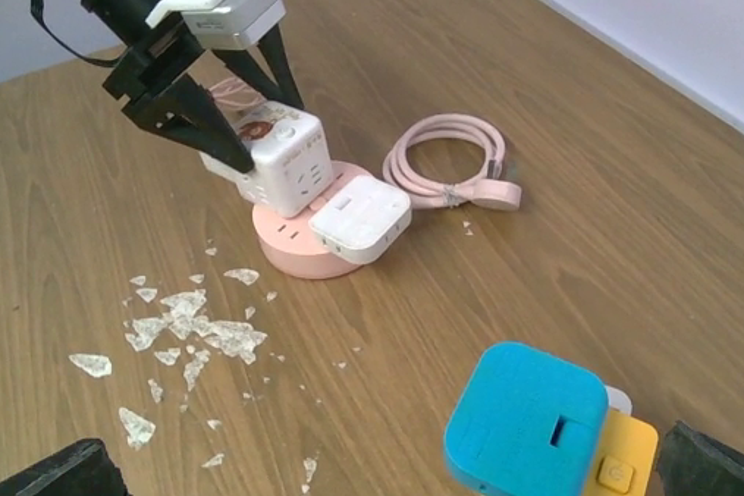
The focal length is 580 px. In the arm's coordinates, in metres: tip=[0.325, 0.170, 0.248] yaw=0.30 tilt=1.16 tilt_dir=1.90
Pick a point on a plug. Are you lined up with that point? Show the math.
Plug: pixel (363, 219)
Going straight down, the gripper lands: below the picture
Gap right in the picture ≈ -0.031 m
Gap up in the picture ≈ 0.246 m
Picture right, in the arm's axes = (cos(yaw), sin(yaw)) = (cos(0.30), sin(0.30)) = (0.955, 0.296)
Picture up, in the arm's axes = (-sin(yaw), cos(yaw)) = (-0.296, 0.955)
Move = gap right × picture right + gap up × picture up = -0.031 × (0.955, 0.296) + 0.246 × (-0.296, 0.955) = (-0.102, 0.226) m
Goal = tip + move = (0.325, 0.170) + (-0.102, 0.226) = (0.223, 0.396) m
Length of the move = √((-0.102)² + 0.226²) = 0.248 m
Lined up (within 0.02 m)? 0.248 ≥ 0.02, so no
